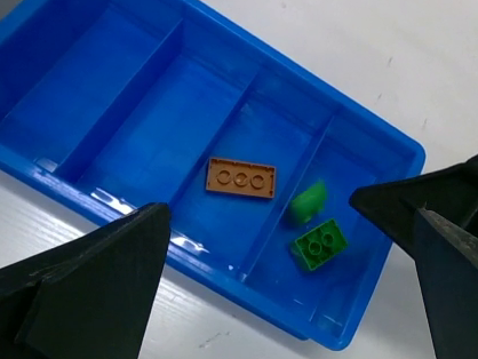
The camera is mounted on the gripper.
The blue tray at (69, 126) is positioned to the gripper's left.
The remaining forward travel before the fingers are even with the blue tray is 19.5 centimeters.
